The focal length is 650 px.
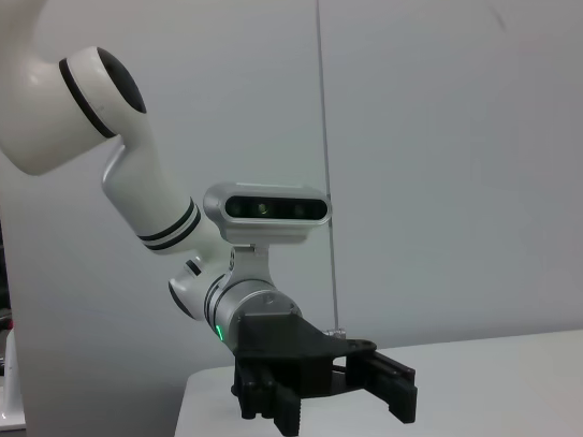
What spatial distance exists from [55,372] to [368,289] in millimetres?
428

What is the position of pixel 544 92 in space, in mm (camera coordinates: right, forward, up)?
(343, 873, 170)

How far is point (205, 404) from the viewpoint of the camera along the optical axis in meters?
0.729

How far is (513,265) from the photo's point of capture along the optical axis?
898mm

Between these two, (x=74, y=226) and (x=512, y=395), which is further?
(x=74, y=226)

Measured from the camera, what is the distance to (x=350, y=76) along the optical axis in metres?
0.863

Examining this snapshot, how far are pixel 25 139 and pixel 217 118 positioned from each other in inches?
16.00

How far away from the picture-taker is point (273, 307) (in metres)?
0.497

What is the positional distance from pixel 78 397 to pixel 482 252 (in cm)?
57.6

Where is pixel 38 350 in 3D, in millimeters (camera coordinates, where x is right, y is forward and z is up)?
(-328, 865, -172)

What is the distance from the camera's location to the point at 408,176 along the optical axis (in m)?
0.880

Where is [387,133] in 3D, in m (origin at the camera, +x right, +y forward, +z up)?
(0.129, 0.873, 0.115)

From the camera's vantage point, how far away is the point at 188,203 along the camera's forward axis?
22.70 inches

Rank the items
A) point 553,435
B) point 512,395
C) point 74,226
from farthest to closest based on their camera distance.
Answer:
point 74,226 → point 512,395 → point 553,435

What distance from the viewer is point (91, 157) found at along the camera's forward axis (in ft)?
2.769

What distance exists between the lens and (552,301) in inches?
35.59

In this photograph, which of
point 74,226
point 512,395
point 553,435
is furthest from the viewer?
point 74,226

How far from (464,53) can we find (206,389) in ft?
1.787

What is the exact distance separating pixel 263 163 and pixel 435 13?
30.1cm

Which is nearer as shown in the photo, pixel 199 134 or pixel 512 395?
pixel 512 395

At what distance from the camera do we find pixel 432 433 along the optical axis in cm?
61.1

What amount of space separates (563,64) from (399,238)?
12.59 inches

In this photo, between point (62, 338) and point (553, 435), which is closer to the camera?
point (553, 435)
